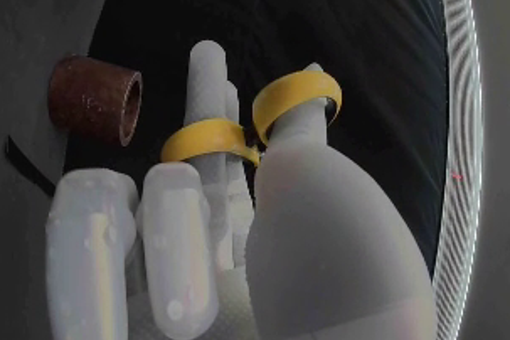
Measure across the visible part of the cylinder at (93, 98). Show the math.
Actual size ≈ 7.6 cm
Endpoints: (84, 134), (104, 63)
Size in pixels = √((104 - 84)² + (134 - 63)²) = 74 px
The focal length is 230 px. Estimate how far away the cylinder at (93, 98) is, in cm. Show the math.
Distance from the camera = focal length × actual size / size in pixels = 230 × 7.6 / 74 = 23.6 cm
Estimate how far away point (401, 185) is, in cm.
104.3
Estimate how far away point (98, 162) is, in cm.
51.0
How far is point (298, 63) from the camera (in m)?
0.772
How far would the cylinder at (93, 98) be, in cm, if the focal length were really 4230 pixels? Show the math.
Distance from the camera = focal length × actual size / size in pixels = 4230 × 7.6 / 74 = 434.4 cm
